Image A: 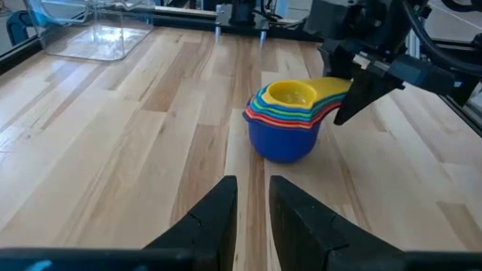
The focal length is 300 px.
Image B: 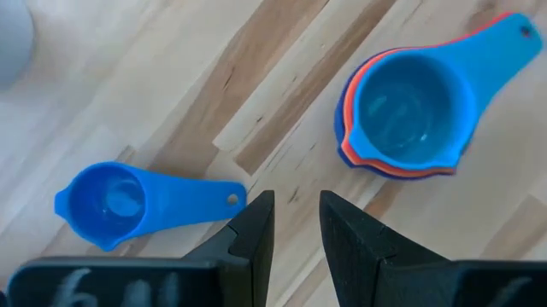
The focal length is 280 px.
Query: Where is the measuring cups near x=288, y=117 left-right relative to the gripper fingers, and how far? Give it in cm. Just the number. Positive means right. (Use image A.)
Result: 4.9
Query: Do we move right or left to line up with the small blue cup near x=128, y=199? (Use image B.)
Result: left
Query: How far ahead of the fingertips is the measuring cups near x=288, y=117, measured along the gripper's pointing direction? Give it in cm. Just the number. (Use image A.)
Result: 20.2
